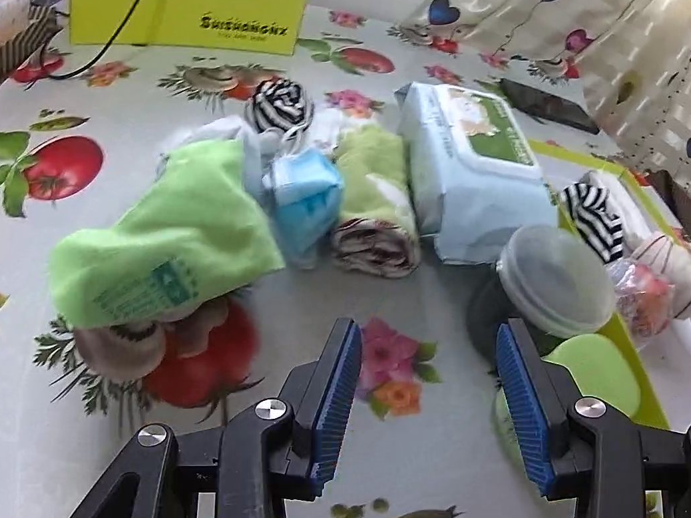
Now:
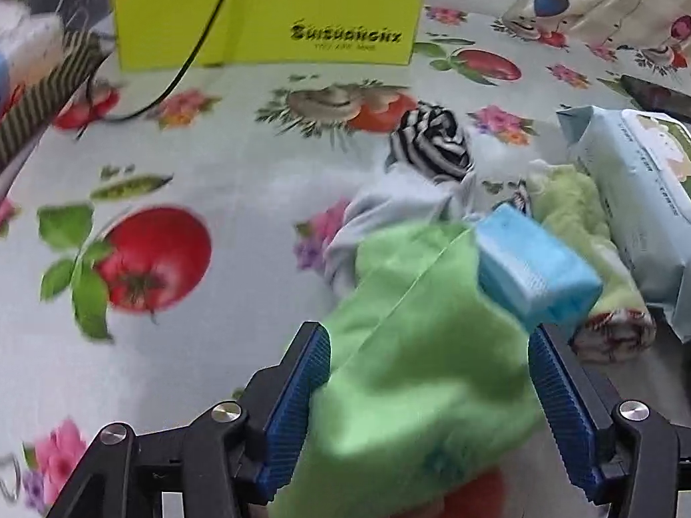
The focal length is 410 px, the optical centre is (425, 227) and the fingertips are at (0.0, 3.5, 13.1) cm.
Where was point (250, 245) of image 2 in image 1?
[128, 164]
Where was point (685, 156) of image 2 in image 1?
[486, 120]
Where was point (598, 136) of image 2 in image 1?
[410, 104]
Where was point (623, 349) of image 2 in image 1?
[392, 264]
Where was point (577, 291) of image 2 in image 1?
[319, 190]
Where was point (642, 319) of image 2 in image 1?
[398, 232]
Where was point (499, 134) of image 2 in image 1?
[346, 109]
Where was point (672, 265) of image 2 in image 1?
[437, 195]
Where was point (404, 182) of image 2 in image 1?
[227, 121]
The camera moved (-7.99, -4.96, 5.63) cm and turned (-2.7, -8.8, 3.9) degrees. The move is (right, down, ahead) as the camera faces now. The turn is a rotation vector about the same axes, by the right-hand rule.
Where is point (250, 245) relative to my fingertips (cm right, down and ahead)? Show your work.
Same point in image 1: (128, 164)
Lens distortion: too large to triangulate
Estimated depth ≈ 19.0 cm
Right of the camera ≈ -8.6 cm
Down from the camera ≈ 0.9 cm
From the fingertips = (right, down, depth) − fingertips = (-8.6, 0.9, 19.0) − (0.0, 3.5, 13.1) = (-8.6, -2.6, 5.9) cm
Would closing now pinch that exact spot? no
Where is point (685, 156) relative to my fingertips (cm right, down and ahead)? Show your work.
Same point in image 1: (486, 120)
Lens distortion: too large to triangulate
Estimated depth ≈ 21.2 cm
Right of the camera ≈ 16.0 cm
Down from the camera ≈ -4.4 cm
From the fingertips = (right, down, depth) − fingertips = (16.0, -4.4, 21.2) − (0.0, 3.5, 13.1) = (16.0, -7.9, 8.1) cm
Would closing now pinch that exact spot? no
